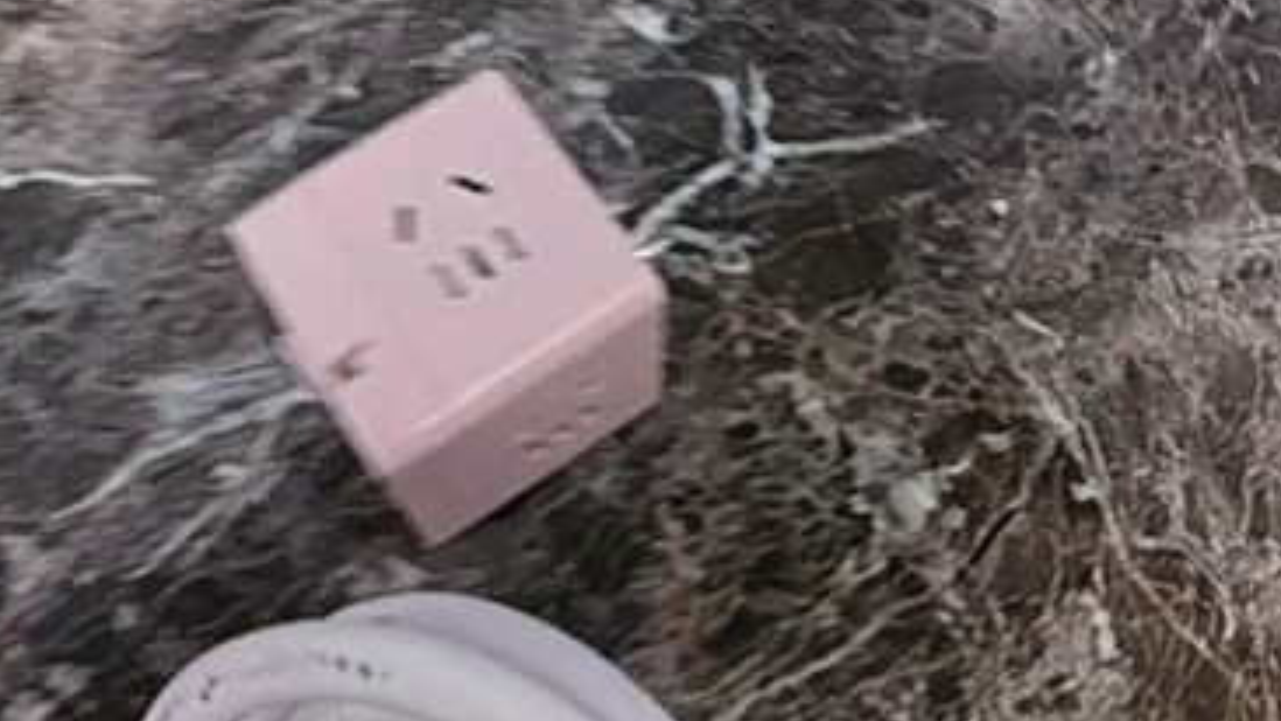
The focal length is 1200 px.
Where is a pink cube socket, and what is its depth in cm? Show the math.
Location: (463, 302)
Edges: (320, 396), (602, 207)
Size in the image = √((602 - 320)² + (396 - 207)²) = 339 px
Actual size ≈ 5.9 cm
Depth = focal length · actual size / size in the image = 1200 · 5.9 / 339 = 20.9 cm
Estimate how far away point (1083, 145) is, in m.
0.295
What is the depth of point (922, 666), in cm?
24.5
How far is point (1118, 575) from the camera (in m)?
0.256
